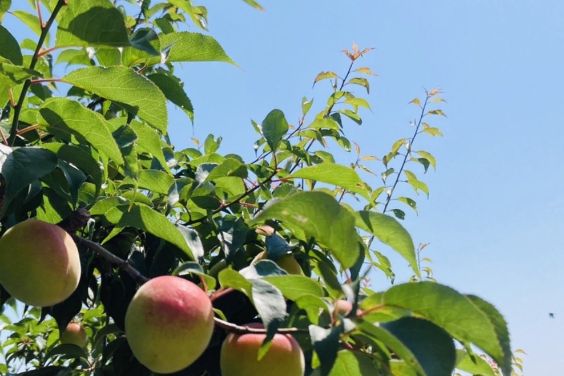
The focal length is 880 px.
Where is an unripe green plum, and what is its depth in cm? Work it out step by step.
Location: (169, 324)
Opposite edges: (158, 372), (179, 277)
Apparent span = sqrt((179 - 158)^2 + (372 - 277)^2) = 97 px
Actual span: about 4.4 cm
Distance = focal length * actual span / apparent span = 880 * 4.4 / 97 = 39.9 cm
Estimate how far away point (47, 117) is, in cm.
41.6
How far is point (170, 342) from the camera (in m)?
0.39
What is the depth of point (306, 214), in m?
0.36
